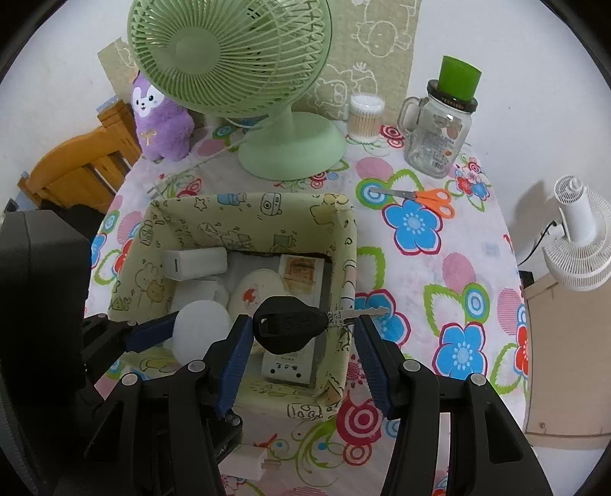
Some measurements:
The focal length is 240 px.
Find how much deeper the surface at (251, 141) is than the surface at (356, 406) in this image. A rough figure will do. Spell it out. six inches
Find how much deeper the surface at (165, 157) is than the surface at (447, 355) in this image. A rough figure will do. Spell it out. seven inches
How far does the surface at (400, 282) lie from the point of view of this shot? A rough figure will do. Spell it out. ten inches
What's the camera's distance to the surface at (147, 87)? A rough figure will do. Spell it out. ten inches
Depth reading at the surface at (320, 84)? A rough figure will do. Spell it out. thirteen inches
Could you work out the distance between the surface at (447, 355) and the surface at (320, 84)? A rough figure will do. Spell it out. eighteen inches
